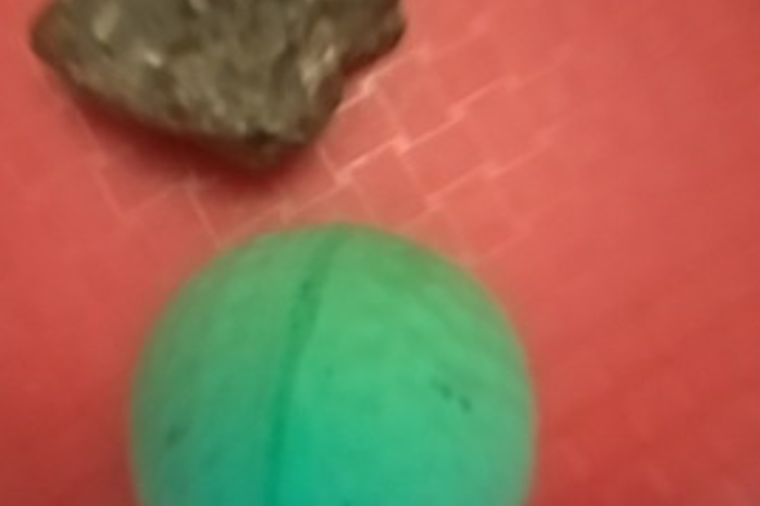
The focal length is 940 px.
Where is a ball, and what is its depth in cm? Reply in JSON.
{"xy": [331, 385], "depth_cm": 7.6}
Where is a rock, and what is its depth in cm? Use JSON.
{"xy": [218, 12], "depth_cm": 8.6}
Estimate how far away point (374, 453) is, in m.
0.08
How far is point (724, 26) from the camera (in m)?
0.12
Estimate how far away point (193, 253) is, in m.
0.11
